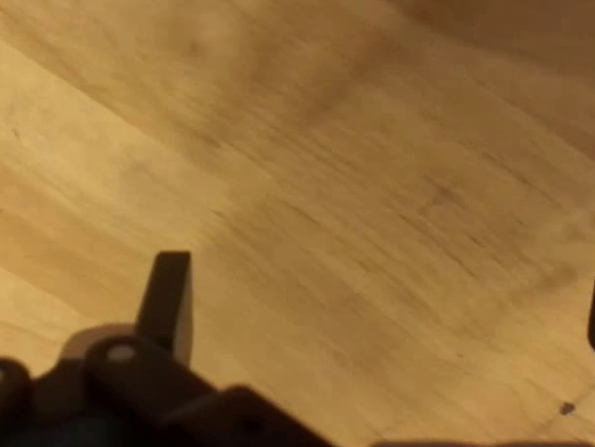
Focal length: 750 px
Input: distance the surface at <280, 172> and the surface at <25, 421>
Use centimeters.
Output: My estimate is 14.8 centimeters.
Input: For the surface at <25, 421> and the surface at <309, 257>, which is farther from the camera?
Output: The surface at <309, 257> is farther.
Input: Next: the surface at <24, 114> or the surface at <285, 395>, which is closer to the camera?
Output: I'd say the surface at <24, 114>.
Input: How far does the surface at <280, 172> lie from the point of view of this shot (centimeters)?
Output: Around 24.4 centimeters.
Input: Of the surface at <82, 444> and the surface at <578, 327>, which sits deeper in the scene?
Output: My answer is the surface at <578, 327>.
